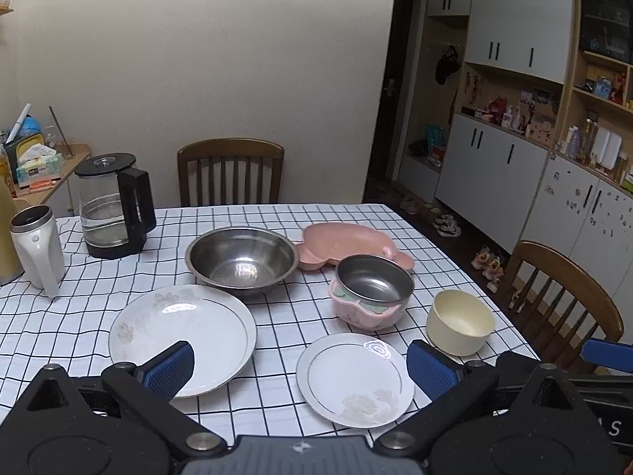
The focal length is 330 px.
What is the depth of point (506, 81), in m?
2.01
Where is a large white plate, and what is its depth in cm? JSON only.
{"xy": [207, 317], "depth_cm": 47.3}
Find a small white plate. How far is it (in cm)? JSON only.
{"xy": [352, 378], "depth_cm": 40.7}
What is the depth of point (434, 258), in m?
0.70
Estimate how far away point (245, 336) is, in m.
0.45
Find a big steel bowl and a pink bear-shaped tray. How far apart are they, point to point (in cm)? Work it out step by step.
Big steel bowl: pixel (244, 262), depth ≈ 60.5 cm
Pink bear-shaped tray: pixel (330, 242), depth ≈ 69.1 cm
Gap in the image plane ≈ 17.1 cm
Depth gap = 69.1 - 60.5 = 8.6 cm
Straight-line distance = √(gap in the image plane² + depth gap²) = √(17.1² + 8.6²) = 19.1 cm
